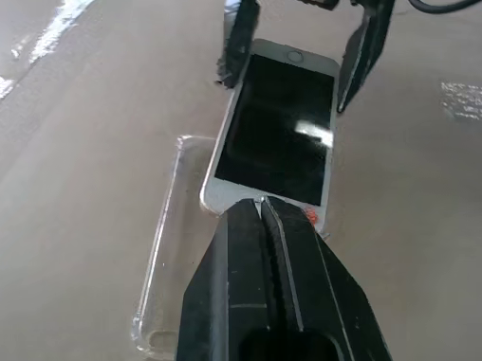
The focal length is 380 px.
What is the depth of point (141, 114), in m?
0.238
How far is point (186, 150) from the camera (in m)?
0.223
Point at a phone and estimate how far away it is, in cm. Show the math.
Pixel: (275, 139)
Edge pixels: (223, 124), (332, 142)
Apparent size = √((332 − 223)² + (142 − 124)²) = 110 px
True size ≈ 5.5 cm
Depth = focal length × true size / apparent size = 380 × 5.5 / 110 = 19.0 cm
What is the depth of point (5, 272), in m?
0.165
